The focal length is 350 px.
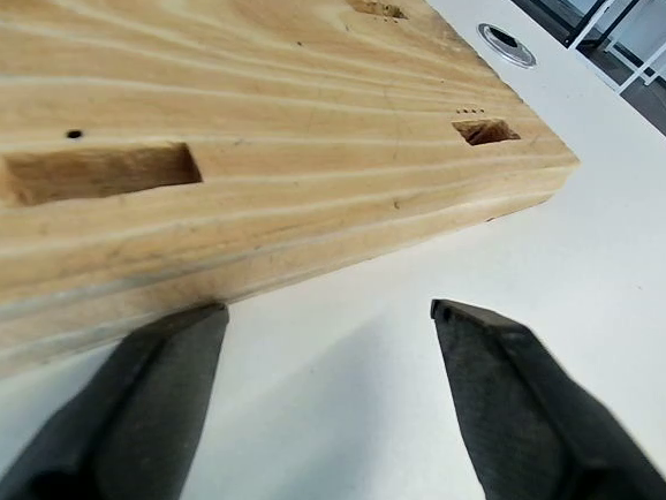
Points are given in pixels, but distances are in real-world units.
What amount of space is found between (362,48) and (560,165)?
0.10m

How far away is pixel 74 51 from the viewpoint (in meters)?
0.09

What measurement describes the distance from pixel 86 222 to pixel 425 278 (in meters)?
0.11

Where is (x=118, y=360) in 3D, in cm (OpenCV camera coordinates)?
(-3.9, 2.0, 6.3)

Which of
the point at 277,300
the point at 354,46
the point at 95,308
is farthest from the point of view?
the point at 354,46

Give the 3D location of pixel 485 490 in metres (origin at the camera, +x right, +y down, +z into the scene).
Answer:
(0.033, 0.051, 0.071)

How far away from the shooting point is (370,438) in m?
0.09

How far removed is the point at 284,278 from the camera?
4.15 inches

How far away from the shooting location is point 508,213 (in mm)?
172

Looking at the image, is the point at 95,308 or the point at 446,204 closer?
the point at 95,308

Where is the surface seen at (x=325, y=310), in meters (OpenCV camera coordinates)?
(-0.002, 0.019, 0.111)

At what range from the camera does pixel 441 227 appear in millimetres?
142

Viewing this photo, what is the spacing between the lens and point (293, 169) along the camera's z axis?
0.317 ft

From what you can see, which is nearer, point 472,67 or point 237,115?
point 237,115

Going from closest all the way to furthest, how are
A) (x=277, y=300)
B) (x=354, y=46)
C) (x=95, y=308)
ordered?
(x=95, y=308) < (x=277, y=300) < (x=354, y=46)

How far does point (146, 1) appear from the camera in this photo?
0.11 meters

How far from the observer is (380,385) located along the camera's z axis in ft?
0.34

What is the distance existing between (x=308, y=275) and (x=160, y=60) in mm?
73

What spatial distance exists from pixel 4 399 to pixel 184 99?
82mm

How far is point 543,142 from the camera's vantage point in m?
0.16

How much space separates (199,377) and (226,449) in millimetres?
21

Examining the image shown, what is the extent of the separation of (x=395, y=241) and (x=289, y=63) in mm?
72

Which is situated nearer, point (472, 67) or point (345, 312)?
point (345, 312)
